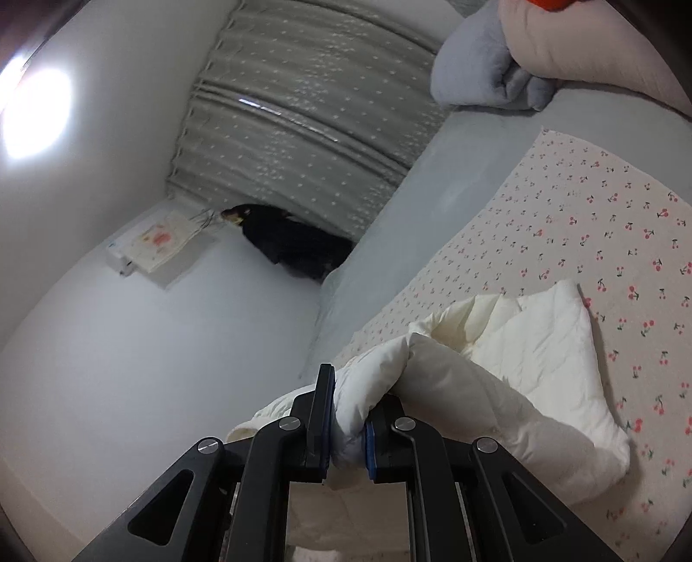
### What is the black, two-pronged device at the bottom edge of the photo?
It appears to be a gripper with two black fingers, which is closed on pale fabric.

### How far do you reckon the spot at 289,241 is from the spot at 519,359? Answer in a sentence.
A straight line from the spot at 289,241 to the spot at 519,359 would be 2.23 meters long.

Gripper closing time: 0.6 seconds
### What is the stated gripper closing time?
0.6 seconds

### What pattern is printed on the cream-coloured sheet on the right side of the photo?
The sheet bears a repeating pattern of small red cherry-like motifs.

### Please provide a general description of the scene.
The photo presents a tilted view of what appears to be a bedroom, with a black gripper grasping white, padded fabric over a bed. Soft bedding in grey and pale pink lies at the upper right, and a grey curtain hangs beyond the bed. A dark item lies near the far edge of the bed, beside a pale wall, and a bright light shines at the upper left.

